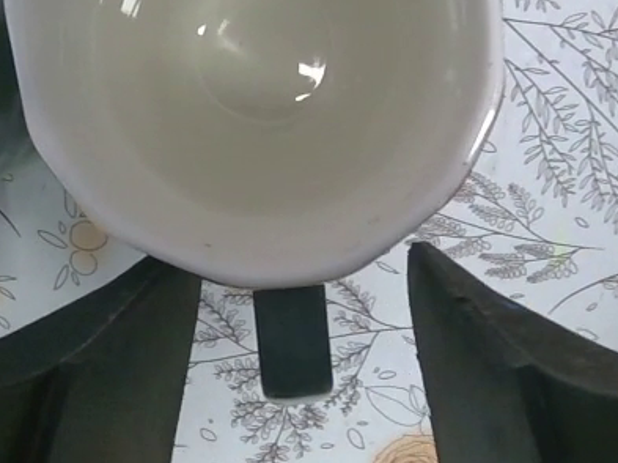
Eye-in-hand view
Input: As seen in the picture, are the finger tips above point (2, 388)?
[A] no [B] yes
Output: [B] yes
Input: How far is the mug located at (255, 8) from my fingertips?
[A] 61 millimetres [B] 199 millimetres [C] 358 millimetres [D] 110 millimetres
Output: [A] 61 millimetres
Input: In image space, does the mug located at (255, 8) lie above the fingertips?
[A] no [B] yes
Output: [B] yes
